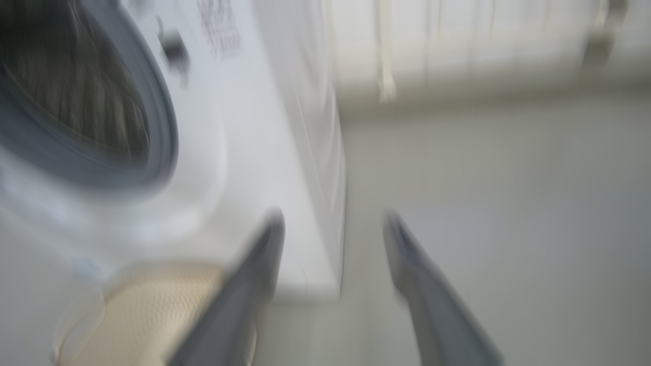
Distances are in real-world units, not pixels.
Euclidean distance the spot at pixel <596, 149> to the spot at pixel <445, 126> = 399mm
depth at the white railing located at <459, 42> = 864mm
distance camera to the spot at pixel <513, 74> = 918mm
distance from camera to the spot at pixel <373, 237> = 570mm
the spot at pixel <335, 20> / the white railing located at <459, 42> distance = 444mm
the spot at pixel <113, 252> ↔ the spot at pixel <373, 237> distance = 515mm
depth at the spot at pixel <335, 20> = 861mm
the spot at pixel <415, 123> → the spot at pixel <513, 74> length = 428mm
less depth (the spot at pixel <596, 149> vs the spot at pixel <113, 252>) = The spot at pixel <113, 252>
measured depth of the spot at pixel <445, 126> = 860mm
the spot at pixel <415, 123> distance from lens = 917mm
